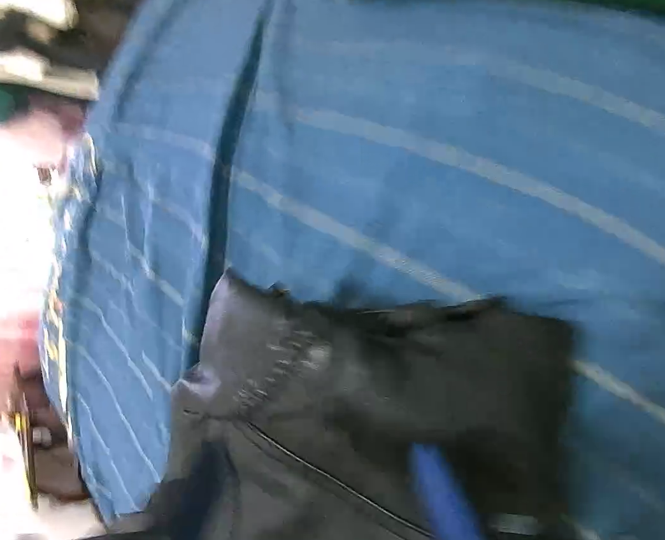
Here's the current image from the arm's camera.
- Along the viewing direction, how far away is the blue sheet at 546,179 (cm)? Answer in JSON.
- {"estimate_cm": 11.2}
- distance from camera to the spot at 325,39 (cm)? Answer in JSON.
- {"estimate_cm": 19.1}
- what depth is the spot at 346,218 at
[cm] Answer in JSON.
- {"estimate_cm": 15.7}
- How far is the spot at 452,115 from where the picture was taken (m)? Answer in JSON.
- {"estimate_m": 0.137}
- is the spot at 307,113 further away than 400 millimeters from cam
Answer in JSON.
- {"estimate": false}
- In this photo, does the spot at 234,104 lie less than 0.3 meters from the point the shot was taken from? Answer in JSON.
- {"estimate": true}
